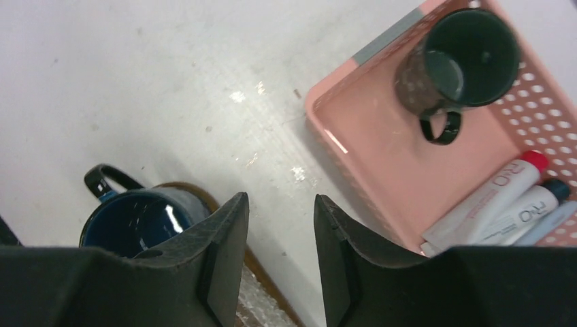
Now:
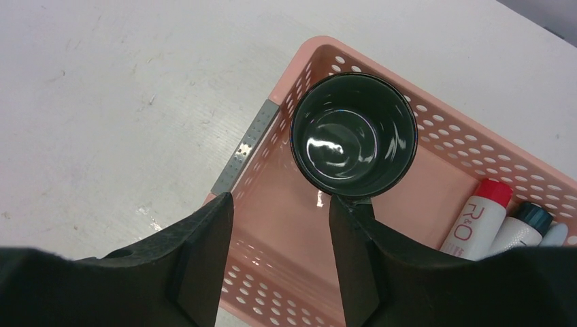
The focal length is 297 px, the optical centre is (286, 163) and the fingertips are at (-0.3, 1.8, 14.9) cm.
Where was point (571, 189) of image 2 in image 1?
out of view
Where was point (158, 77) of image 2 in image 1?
out of view
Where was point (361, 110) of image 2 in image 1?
[458, 58]
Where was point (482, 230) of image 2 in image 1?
[518, 182]
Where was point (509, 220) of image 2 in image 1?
[537, 187]
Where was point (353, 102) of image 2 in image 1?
[458, 49]
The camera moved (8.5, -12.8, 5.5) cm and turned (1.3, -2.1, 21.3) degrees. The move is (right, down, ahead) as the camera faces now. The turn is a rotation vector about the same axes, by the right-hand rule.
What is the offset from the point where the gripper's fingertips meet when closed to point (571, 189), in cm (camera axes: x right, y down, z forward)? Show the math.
In image 1: out of view, so can't triangulate
Depth ≈ 21.8 cm
Right of the camera ≈ 21.3 cm
Down from the camera ≈ 2.0 cm
From the fingertips = (right, down, depth) - fingertips = (21.3, 2.0, 21.8) - (-0.3, 1.8, 14.9) = (21.6, 0.2, 6.9) cm
Is that point where the fingertips would close? no
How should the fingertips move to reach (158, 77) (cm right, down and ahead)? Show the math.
In image 1: out of view, so can't triangulate
Depth ≈ 30.2 cm
Right of the camera = (x - centre x) · depth / focal length = (158 - 286) · 30.2 / 297 = -13.0 cm
Down from the camera = (y - centre y) · depth / focal length = (77 - 163) · 30.2 / 297 = -8.7 cm
From the fingertips = (right, down, depth) - fingertips = (-13.0, -8.7, 30.2) - (-0.3, 1.8, 14.9) = (-12.7, -10.5, 15.3) cm
Is that point where the fingertips would close? no
